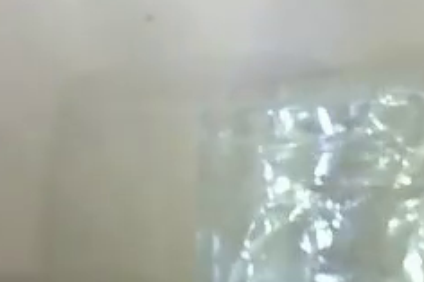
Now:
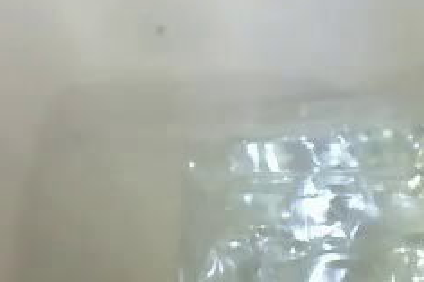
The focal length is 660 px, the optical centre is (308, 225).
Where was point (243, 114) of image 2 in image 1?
[228, 96]
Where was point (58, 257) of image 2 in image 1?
[55, 234]
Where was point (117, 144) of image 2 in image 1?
[112, 126]
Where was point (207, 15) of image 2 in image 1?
[195, 5]
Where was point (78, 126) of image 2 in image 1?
[75, 110]
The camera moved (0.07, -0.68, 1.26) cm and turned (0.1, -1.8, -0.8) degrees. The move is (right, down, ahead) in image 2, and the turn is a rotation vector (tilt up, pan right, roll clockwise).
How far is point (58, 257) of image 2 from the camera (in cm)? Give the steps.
In image 1: (55, 234)
Lens distortion: too large to triangulate
Depth: about 16.8 cm
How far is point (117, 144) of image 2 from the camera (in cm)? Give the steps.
In image 1: (112, 126)
Lens distortion: too large to triangulate
Depth: about 15.6 cm
